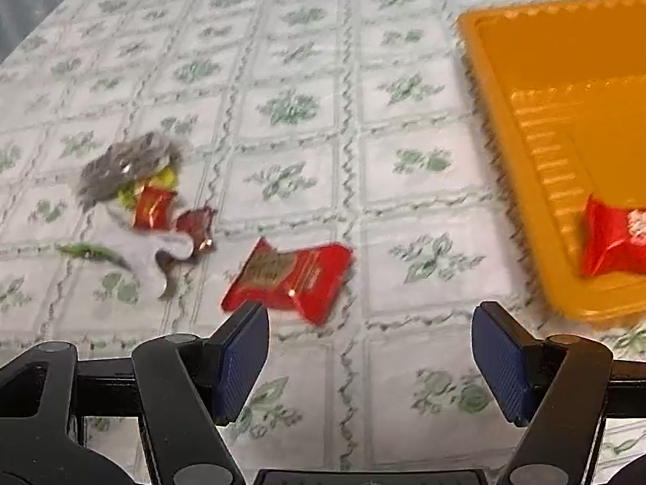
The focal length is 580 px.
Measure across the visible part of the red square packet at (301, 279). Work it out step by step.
Real size ≈ 5.8 cm
Endpoints: (241, 271), (343, 286)
Size in the image = √((343 − 241)² + (286 − 271)²) = 103 px
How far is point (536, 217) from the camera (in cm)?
25.4
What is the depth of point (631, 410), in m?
0.08
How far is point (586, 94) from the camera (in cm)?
41.8
